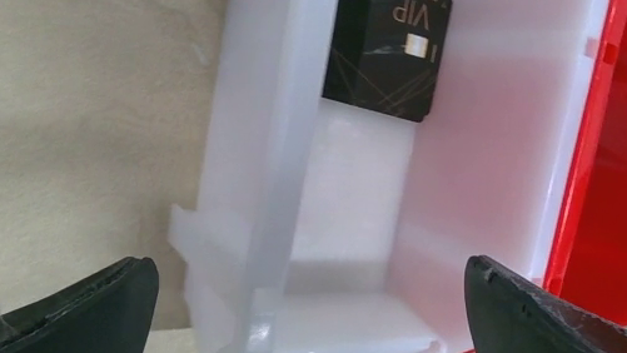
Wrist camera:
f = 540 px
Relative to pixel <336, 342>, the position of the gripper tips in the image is higher.
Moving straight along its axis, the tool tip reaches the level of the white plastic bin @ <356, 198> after 3.0 inches.
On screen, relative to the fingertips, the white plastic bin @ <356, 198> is higher.
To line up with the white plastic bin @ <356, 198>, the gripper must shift right.
